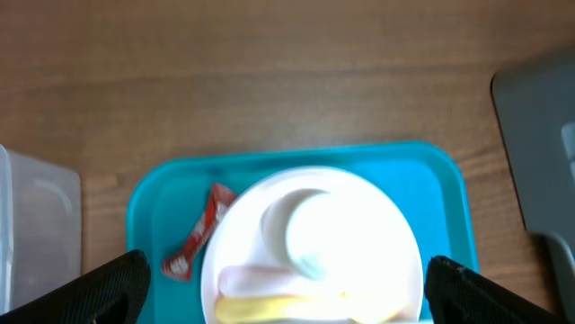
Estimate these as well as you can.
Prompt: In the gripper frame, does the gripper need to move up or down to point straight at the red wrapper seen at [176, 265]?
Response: Down

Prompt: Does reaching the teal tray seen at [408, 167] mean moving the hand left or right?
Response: Right

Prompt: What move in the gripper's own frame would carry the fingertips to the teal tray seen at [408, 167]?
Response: Right 116 mm / down 56 mm / forward 180 mm

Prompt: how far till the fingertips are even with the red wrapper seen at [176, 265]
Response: 105 mm

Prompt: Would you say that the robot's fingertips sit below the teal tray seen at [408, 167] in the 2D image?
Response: Yes

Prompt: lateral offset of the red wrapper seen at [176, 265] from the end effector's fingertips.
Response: Left 91 mm

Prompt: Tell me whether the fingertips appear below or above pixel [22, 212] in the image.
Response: Below

